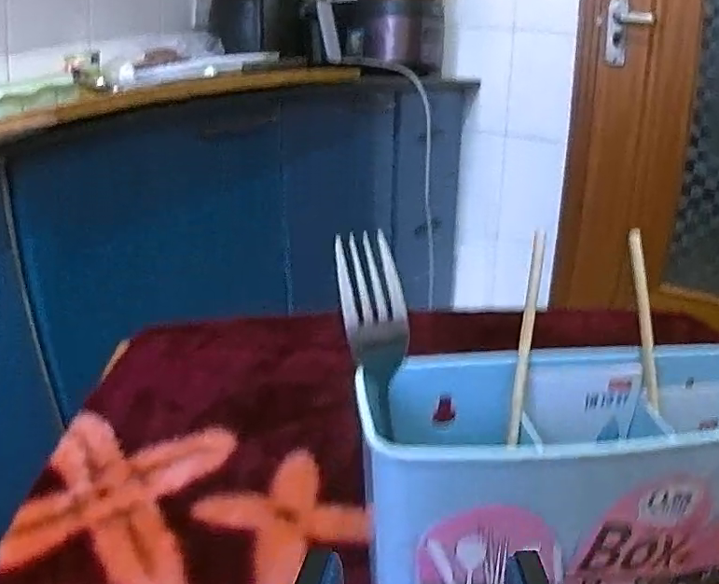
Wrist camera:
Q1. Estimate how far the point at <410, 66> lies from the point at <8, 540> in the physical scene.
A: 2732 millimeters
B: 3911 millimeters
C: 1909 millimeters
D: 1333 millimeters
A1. D

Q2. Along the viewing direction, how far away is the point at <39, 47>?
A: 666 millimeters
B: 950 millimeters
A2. B

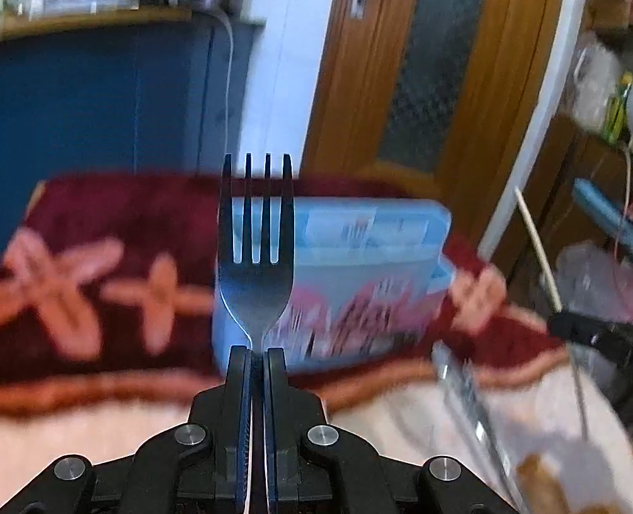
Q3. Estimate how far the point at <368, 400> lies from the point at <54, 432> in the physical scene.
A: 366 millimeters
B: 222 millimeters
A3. B

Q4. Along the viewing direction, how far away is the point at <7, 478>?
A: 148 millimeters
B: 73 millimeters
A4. A

